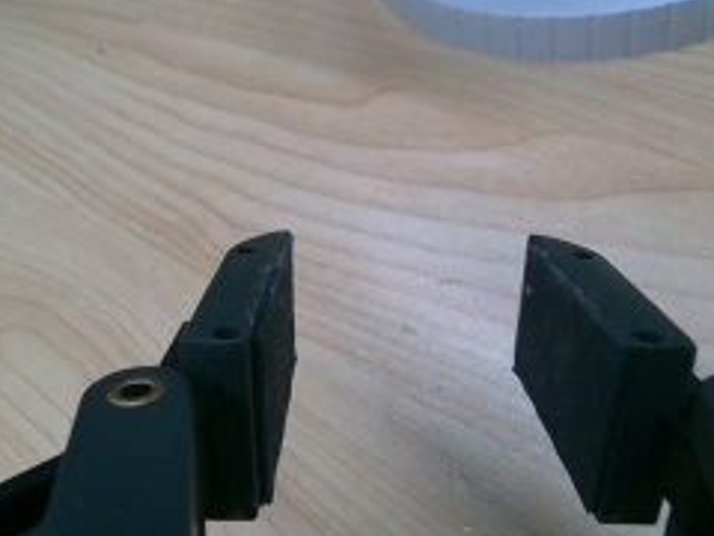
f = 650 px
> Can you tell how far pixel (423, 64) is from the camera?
8.2 in
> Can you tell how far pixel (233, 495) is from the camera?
3.1 in
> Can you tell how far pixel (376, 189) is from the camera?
7.2 in
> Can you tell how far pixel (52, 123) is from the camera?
9.6 in
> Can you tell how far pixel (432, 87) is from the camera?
7.9 in
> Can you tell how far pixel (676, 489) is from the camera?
2.9 in
